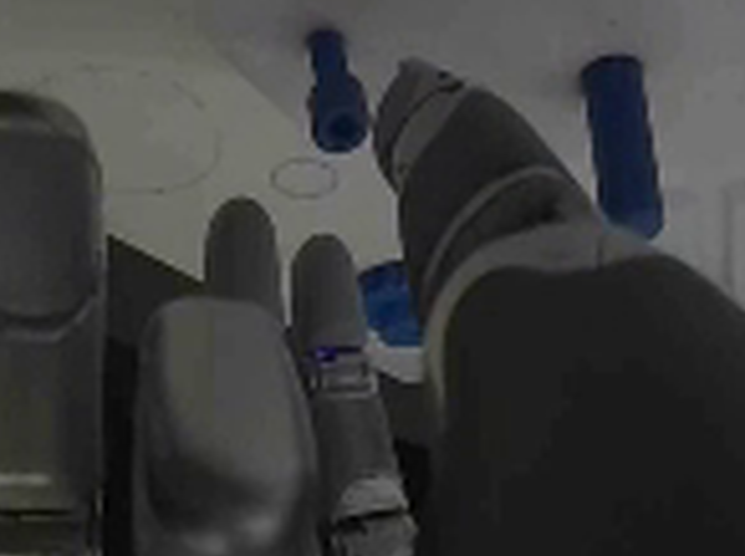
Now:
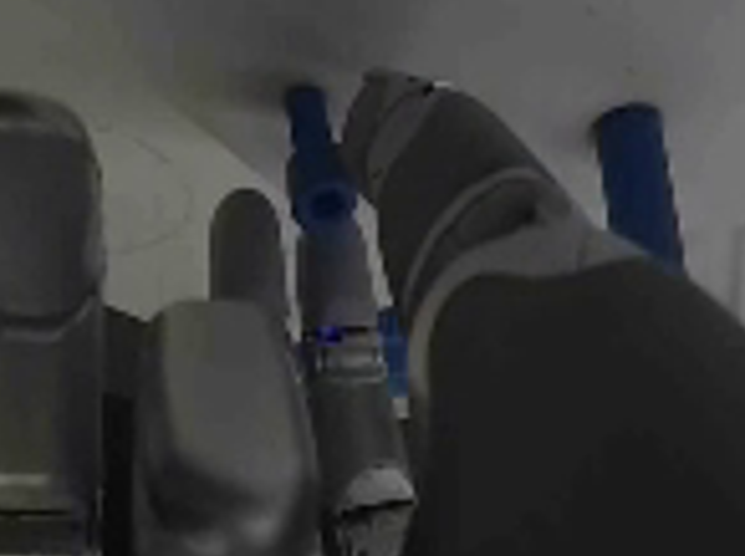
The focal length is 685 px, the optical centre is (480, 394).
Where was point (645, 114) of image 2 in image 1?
[626, 64]
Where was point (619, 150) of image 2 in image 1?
[603, 96]
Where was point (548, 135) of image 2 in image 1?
[541, 83]
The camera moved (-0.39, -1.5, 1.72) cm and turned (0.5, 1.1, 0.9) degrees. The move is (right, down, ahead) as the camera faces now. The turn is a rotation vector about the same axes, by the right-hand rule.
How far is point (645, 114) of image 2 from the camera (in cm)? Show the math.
Same point in image 1: (626, 64)
Lens distortion: too large to triangulate
Estimated depth ≈ 14.3 cm
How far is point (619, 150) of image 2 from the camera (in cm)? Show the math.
Same point in image 1: (603, 96)
Lens distortion: too large to triangulate
Estimated depth ≈ 14.3 cm
